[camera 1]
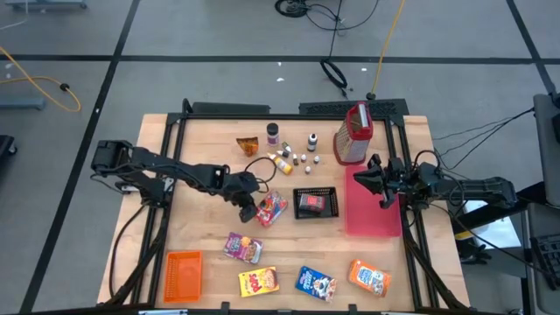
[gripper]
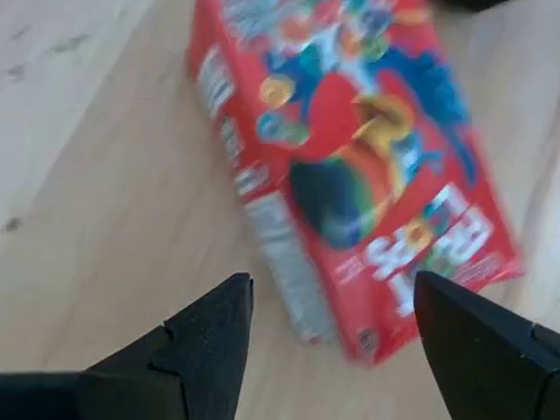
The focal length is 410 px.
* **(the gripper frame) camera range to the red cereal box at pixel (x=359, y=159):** 120mm
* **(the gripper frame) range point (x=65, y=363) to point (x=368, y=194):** 106mm
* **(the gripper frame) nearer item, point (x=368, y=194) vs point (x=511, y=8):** point (x=368, y=194)
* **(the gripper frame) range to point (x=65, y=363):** 128mm
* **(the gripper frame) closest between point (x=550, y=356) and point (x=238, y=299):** point (x=550, y=356)
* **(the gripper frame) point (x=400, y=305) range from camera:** 124mm
